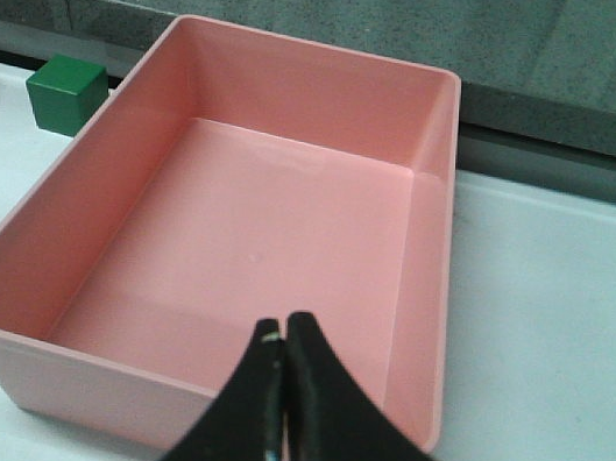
### Compute the norm of the vector from point column 389, row 395 to point column 443, row 326. I need it in millimetres. Just the number.
84

### nearer the camera? point column 153, row 113 or point column 434, row 418
point column 434, row 418

### distance point column 434, row 418 and point column 153, row 113
I need it in millimetres. Just the number.
315

### Which object has the greater depth, point column 245, row 219 or point column 389, row 395?
point column 245, row 219

### How far is point column 473, row 275 from where the picture was taken? I need it in millimetres. Just the number.
463

### Estimate the camera's range to point column 576, row 177. I need it in millimetres. Just the number.
535

### What depth would a depth sensor at the camera report for point column 443, row 326? I need it in millimetres. Just the number.
305

